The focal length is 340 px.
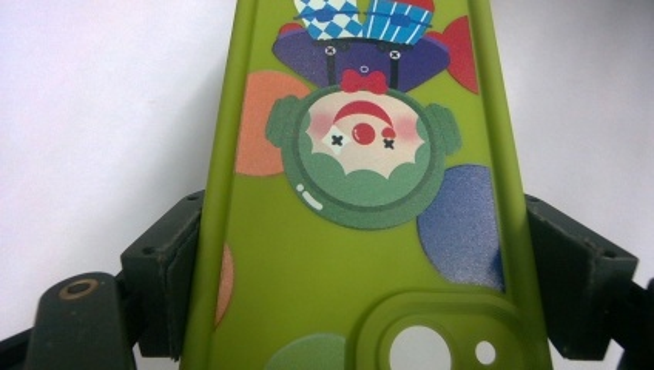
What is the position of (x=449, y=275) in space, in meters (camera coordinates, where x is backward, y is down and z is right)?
(-0.072, 0.019, 0.026)

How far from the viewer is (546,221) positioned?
0.237 feet

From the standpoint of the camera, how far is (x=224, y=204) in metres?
0.075

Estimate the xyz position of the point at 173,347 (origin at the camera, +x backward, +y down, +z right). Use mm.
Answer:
(-66, 32, -31)

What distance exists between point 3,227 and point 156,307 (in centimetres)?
13.7

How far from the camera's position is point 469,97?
0.276 ft

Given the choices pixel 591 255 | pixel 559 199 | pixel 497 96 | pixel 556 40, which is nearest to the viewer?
pixel 591 255

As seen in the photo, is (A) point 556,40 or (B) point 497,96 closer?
(B) point 497,96

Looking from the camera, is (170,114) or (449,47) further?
(170,114)

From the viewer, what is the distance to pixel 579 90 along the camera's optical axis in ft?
0.620

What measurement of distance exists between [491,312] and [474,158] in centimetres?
3.5

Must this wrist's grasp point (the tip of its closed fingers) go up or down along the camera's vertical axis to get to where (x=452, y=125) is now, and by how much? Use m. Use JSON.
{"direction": "up", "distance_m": 0.022}

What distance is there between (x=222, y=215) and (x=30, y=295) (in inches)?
4.91

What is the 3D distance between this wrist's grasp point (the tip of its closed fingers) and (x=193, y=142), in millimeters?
95

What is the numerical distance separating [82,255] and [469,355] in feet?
0.509

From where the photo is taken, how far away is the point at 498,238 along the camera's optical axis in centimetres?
7.5

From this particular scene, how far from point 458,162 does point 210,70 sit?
146mm

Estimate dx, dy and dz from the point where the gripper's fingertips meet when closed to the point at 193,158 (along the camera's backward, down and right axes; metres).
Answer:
(-0.048, -0.021, -0.074)

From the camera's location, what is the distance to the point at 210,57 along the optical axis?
180 mm

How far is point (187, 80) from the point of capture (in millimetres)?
175

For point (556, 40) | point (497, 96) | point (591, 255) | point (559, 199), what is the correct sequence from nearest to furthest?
1. point (591, 255)
2. point (497, 96)
3. point (559, 199)
4. point (556, 40)

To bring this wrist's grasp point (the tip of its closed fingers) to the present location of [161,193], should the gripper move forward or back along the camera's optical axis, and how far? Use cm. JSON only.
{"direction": "forward", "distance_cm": 4.1}

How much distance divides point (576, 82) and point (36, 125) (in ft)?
0.944

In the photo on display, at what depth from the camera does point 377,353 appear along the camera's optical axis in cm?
6.6

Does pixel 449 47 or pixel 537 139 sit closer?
pixel 449 47

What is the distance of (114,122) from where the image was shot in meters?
0.165

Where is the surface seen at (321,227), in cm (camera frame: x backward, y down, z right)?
(-7.4, 0.9, -0.1)
